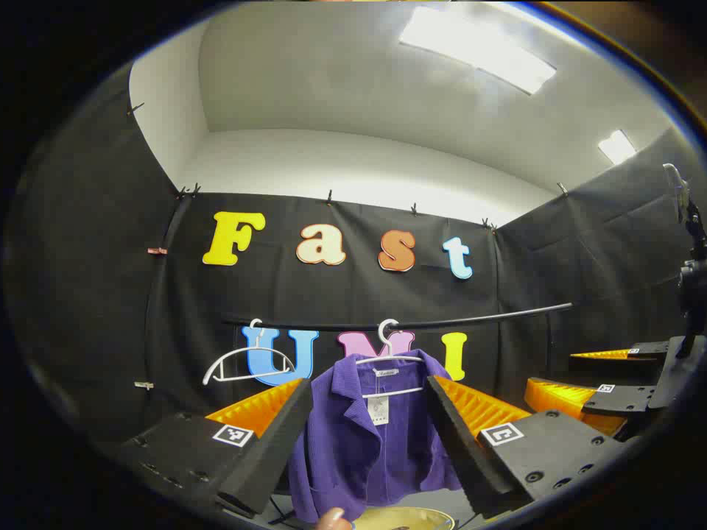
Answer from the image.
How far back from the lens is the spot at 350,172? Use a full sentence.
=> The depth at the spot at 350,172 is 1828 millimeters.
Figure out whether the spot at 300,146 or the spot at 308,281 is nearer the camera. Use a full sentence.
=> Between the spot at 308,281 and the spot at 300,146, the one closer to the camera is the spot at 308,281.
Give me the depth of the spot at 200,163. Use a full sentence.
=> The spot at 200,163 sits 1672 millimeters from the camera.
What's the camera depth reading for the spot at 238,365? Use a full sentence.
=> From the lens, the spot at 238,365 is about 837 millimeters away.
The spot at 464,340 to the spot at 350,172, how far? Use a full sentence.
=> The vector from the spot at 464,340 to the spot at 350,172 has a length of 1639 millimeters.
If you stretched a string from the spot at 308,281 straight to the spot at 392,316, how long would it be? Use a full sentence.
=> The vector from the spot at 308,281 to the spot at 392,316 has a length of 416 millimeters.
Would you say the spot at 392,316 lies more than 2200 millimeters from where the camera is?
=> No.
